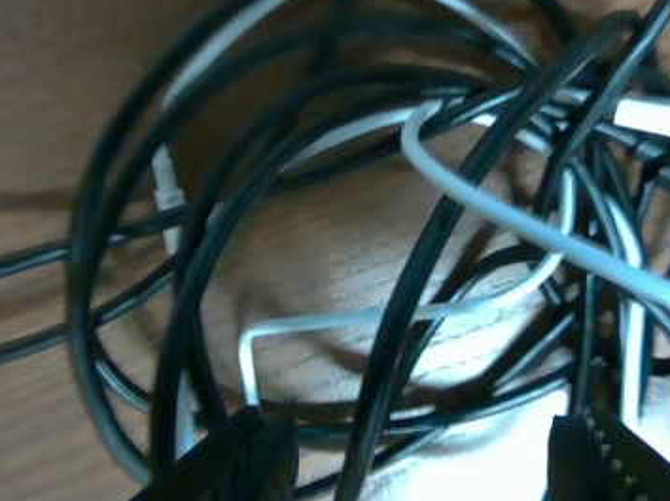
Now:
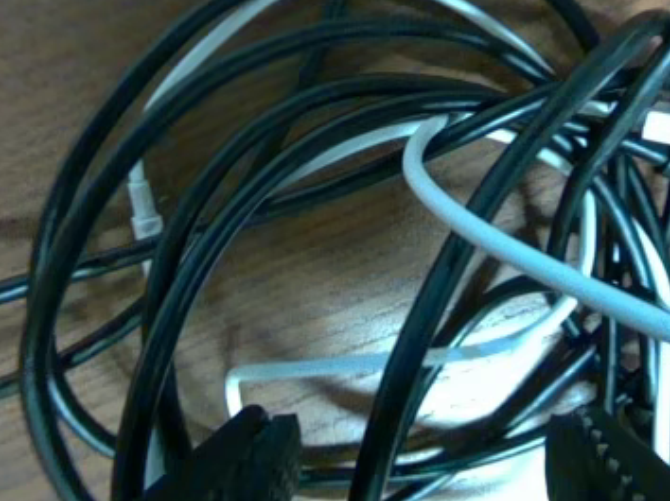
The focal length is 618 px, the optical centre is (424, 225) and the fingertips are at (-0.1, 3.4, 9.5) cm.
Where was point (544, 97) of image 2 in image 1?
[522, 86]
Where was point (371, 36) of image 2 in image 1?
[374, 33]
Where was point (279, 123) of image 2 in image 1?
[290, 109]
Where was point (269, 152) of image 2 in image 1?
[281, 135]
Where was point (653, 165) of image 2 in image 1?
[626, 149]
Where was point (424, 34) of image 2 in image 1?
[422, 30]
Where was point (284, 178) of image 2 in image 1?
[295, 158]
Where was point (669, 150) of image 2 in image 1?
[638, 135]
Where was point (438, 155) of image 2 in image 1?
[431, 136]
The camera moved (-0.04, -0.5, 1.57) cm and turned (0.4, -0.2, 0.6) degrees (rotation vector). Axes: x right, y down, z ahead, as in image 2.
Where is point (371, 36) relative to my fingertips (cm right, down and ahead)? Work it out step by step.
Same point in image 1: (374, 33)
Lens distortion: small
Corrected for the turn = (374, 33) rotated by (-0.4, 0.2, -0.6) degrees = (374, 38)
Parallax in x = 374 - 371 = 3 px, too small to triangulate
Depth ≈ 13.5 cm
Right of the camera = (x - centre x) × depth / focal length = (371 - 424) × 13.5 / 618 = -1.2 cm
Down from the camera = (y - centre y) × depth / focal length = (36 - 225) × 13.5 / 618 = -4.1 cm
Offset = (right, down, depth) - fingertips = (-1.2, -4.1, 13.5) - (-0.1, 3.4, 9.5) = (-1.1, -7.5, 4.0) cm
Would the fingertips close on that exact spot? no
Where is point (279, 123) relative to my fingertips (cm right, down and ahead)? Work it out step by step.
Same point in image 1: (290, 109)
Lens distortion: small, but there's too little parallax to triangulate reliably
Depth ≈ 12.9 cm
Right of the camera = (x - centre x) × depth / focal length = (279 - 424) × 12.9 / 618 = -3.0 cm
Down from the camera = (y - centre y) × depth / focal length = (123 - 225) × 12.9 / 618 = -2.1 cm
Offset = (right, down, depth) - fingertips = (-3.0, -2.1, 12.9) - (-0.1, 3.4, 9.5) = (-2.9, -5.5, 3.4) cm
Would the fingertips close on that exact spot? no
